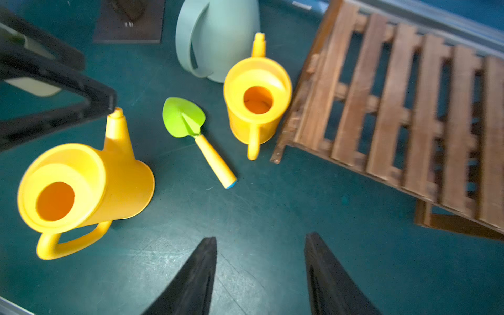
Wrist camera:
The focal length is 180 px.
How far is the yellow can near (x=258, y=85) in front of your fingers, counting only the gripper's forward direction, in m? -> 0.21
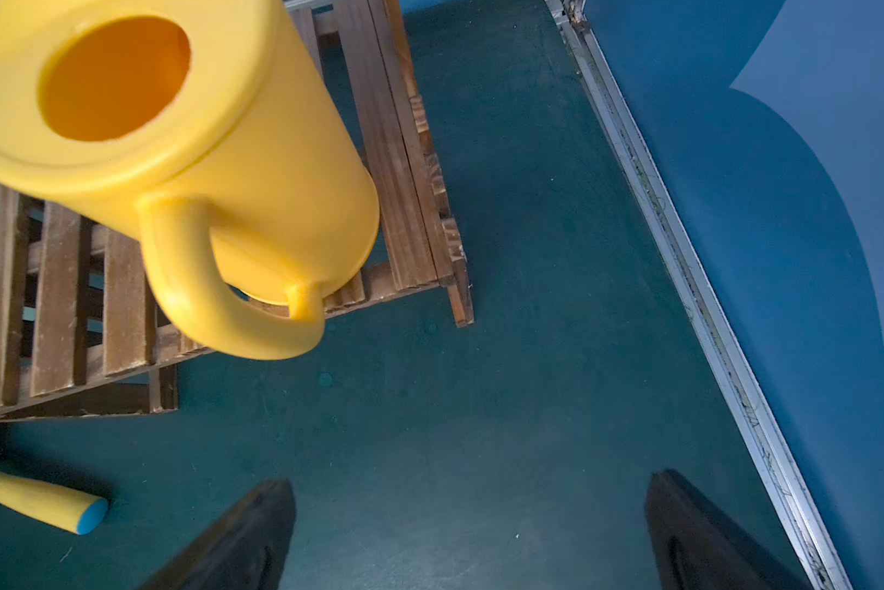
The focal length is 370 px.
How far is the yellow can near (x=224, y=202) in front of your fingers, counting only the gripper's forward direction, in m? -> 0.05
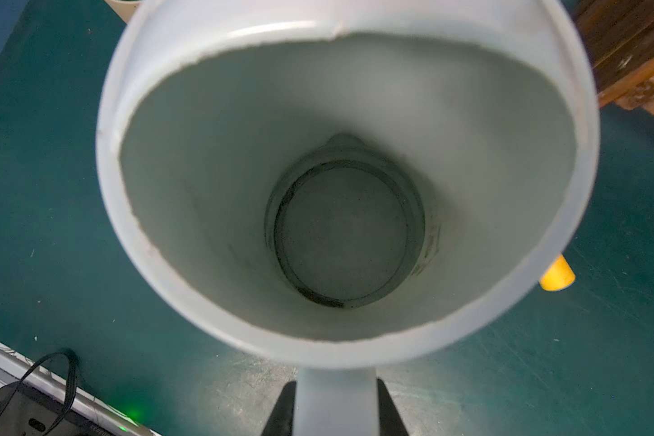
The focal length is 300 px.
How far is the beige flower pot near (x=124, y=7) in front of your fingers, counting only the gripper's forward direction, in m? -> 0.19
